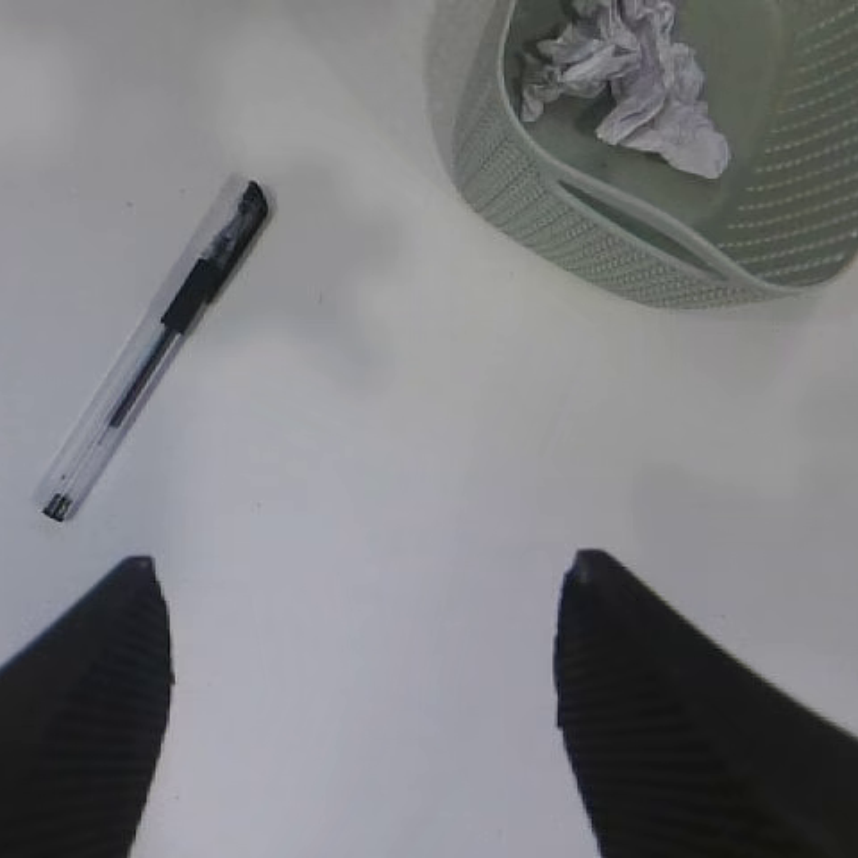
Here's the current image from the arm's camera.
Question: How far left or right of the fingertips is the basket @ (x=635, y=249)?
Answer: From here, 4 inches to the right.

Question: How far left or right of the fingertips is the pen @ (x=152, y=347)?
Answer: From here, 3 inches to the left.

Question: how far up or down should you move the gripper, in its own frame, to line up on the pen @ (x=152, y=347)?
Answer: It's 2 inches down.

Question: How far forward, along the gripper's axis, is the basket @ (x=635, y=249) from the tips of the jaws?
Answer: Approximately 8 inches.

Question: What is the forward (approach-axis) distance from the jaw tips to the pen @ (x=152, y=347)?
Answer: Still 9 inches.

